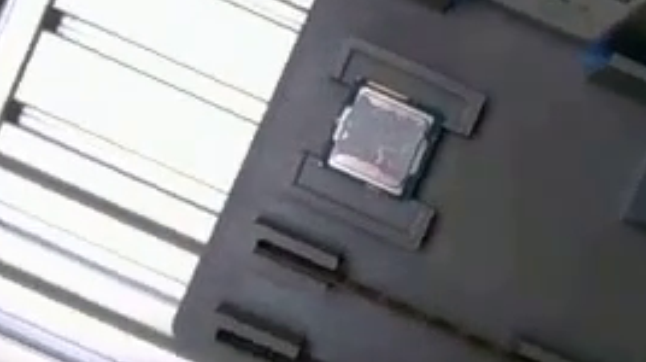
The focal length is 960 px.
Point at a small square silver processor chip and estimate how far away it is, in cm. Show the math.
Location: (384, 138)
Edge pixels: (337, 119), (425, 159)
Apparent span = √((425 − 337)² + (159 − 119)²) = 97 px
Physical span ≈ 3.6 cm
Depth = focal length × physical span / apparent span = 960 × 3.6 / 97 = 35.6 cm
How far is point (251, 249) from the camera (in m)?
0.349
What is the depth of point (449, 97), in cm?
36.1
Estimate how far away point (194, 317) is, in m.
0.371
